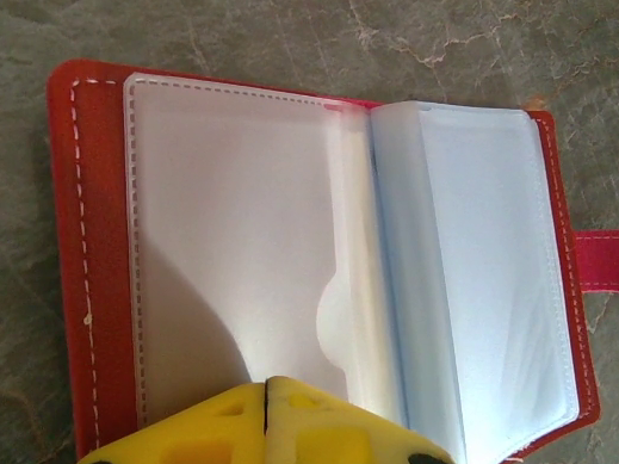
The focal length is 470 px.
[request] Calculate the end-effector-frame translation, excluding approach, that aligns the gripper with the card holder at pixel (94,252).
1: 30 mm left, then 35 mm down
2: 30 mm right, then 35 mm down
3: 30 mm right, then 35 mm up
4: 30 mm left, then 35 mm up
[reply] 4
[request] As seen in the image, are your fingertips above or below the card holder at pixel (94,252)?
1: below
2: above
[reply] 1
